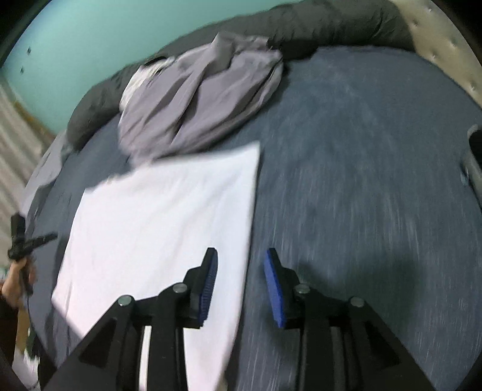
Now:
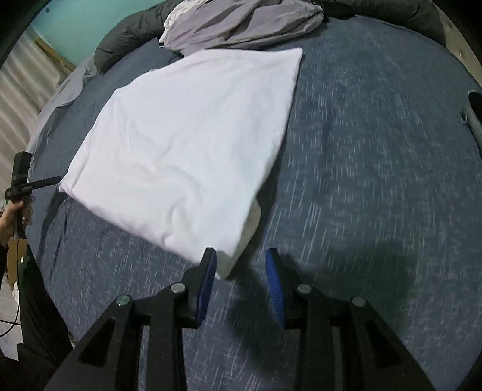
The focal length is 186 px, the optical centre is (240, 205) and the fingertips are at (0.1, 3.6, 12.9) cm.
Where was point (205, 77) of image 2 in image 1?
[152, 211]
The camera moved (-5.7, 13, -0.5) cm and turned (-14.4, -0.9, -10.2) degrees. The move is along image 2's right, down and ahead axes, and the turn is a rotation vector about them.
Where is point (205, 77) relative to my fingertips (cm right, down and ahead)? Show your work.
Same point in image 1: (152, 211)
Lens distortion: too large to triangulate
Estimated depth ≈ 23.4 cm
Right of the camera ≈ -5.5 cm
Down from the camera ≈ -20.0 cm
Offset = (right, down, depth) - fingertips = (-5.5, -20.0, 23.4) - (0.1, 3.6, 12.9) = (-5.6, -23.6, 10.5) cm
Between the fingers? no
